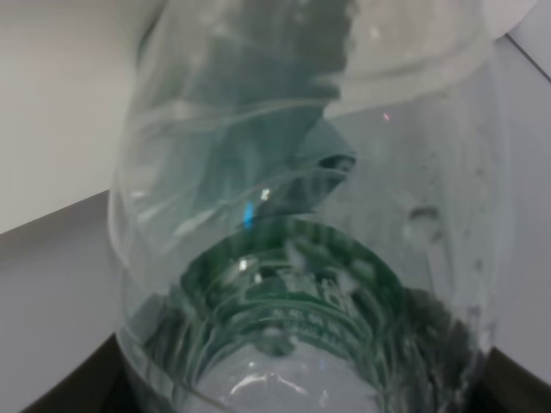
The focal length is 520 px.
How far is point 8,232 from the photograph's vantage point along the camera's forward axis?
0.333m

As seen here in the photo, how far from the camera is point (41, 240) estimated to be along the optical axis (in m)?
0.341

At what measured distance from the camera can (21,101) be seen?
0.758 feet

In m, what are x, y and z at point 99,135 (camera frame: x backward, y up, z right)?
(-0.284, 0.038, -0.096)

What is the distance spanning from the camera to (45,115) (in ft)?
0.808

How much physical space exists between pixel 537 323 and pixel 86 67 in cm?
37.8

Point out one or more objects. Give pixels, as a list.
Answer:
- bottle (301,216)

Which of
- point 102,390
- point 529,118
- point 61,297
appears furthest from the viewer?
point 529,118

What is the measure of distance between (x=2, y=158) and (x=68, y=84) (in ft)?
0.179

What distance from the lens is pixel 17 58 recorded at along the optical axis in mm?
210

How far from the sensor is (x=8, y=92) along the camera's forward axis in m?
0.222

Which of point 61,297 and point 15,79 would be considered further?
point 61,297

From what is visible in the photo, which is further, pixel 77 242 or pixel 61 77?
pixel 77 242

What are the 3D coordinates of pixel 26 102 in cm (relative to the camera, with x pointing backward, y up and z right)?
(-23.3, 4.6, -11.0)

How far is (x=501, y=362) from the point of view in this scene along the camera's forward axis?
92 millimetres

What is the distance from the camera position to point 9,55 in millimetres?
207

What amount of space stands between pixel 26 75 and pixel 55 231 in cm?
14.8

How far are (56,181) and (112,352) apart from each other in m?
0.221
